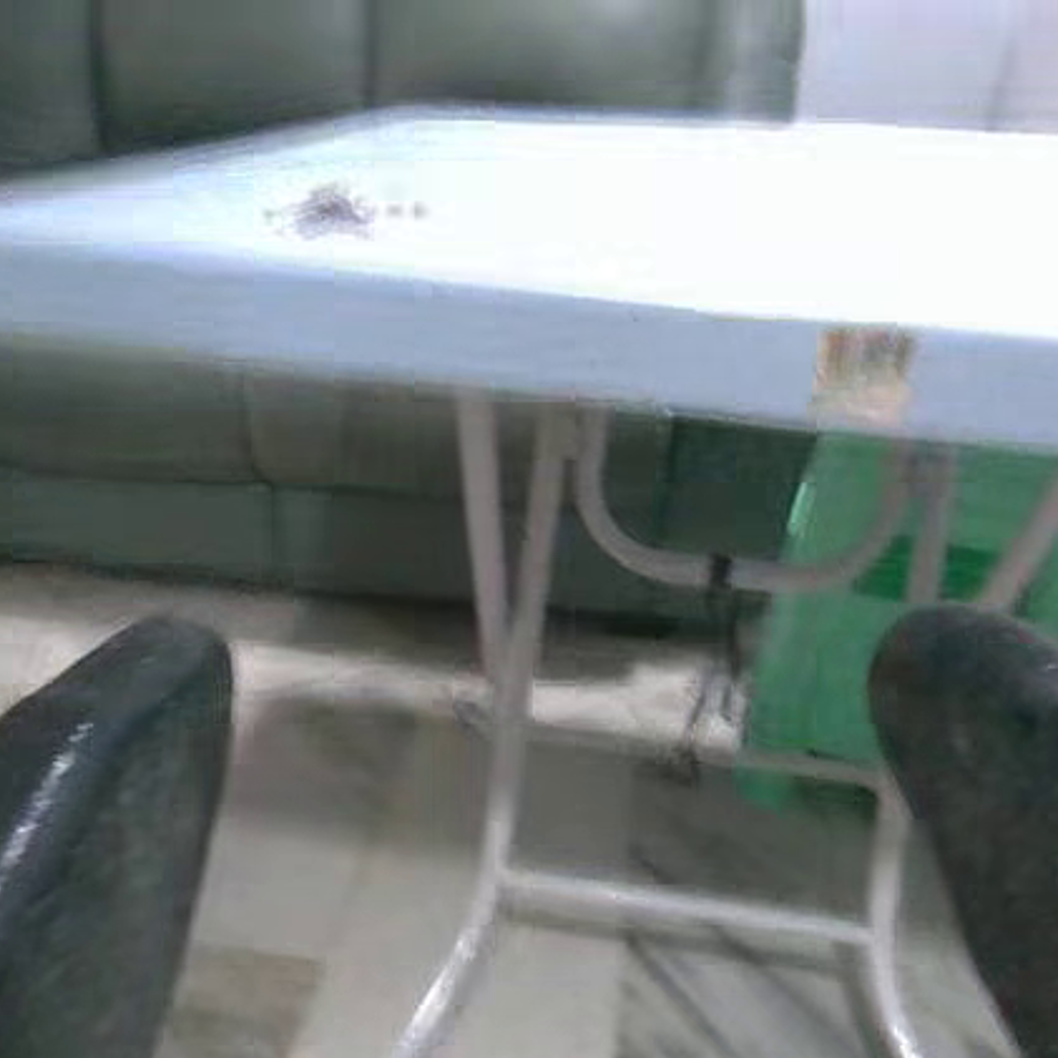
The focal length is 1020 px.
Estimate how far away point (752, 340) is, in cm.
34.6
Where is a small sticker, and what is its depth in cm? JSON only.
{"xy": [860, 375], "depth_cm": 34.9}
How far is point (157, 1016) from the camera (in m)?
0.080
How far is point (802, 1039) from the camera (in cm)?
91.5
